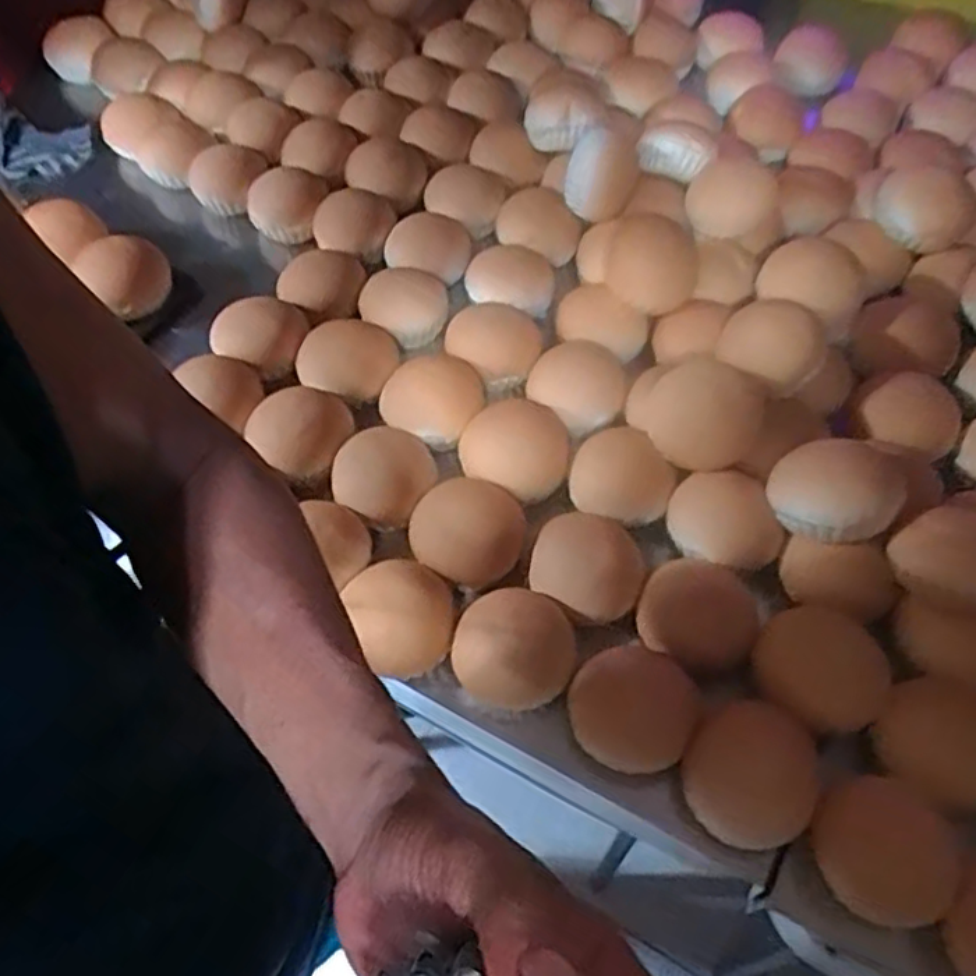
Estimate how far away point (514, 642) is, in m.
0.573
